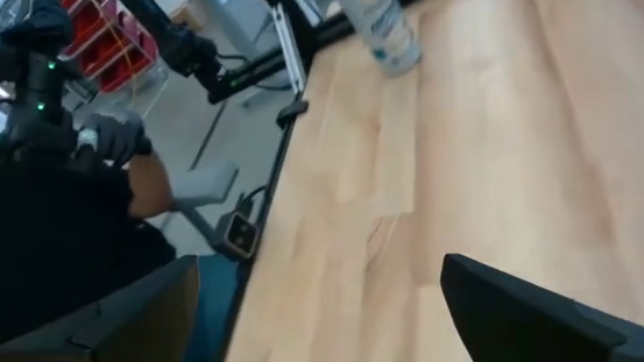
* **fingertip aim correction toward the tall white can at pixel (397,40) (mm; use signs: + is left and up):** -123, +81
* **the tall white can at pixel (397,40) distance from lens (mm):** 469
